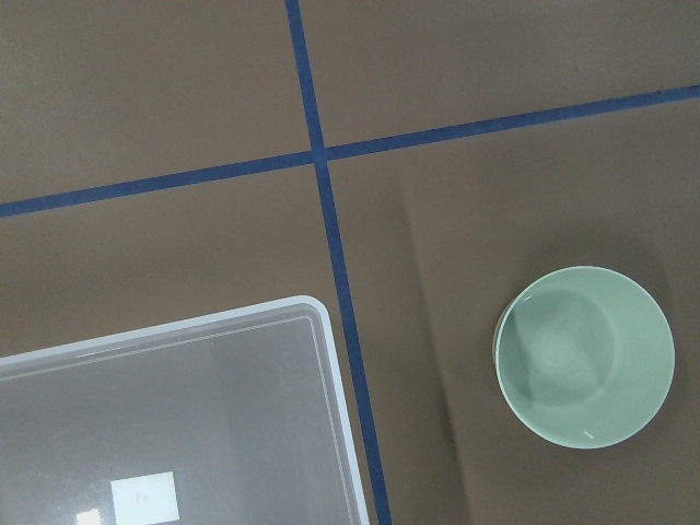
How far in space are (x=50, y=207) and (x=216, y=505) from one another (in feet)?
0.805

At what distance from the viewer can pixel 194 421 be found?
36.2cm

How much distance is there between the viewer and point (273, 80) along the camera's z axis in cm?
37.7

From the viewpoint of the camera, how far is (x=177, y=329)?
362 millimetres

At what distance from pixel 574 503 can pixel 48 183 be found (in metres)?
0.448

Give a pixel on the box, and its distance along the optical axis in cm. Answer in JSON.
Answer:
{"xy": [318, 316], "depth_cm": 28.5}

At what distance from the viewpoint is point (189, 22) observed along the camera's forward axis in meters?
0.377

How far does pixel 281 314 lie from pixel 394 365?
0.090 meters

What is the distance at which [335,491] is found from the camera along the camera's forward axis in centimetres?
36.2

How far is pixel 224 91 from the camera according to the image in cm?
37.5

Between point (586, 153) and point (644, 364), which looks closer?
point (644, 364)

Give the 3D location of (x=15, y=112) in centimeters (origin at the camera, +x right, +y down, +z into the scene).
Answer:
(-24.5, -11.2, 37.0)

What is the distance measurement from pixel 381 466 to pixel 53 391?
0.240 metres

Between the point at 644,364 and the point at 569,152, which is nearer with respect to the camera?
the point at 644,364

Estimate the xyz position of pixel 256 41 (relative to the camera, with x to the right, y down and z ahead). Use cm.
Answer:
(-7.0, -16.7, 37.7)

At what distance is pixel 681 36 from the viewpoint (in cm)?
38.6

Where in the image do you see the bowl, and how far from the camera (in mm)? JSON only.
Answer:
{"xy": [583, 358], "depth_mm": 371}

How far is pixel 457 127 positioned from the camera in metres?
0.379
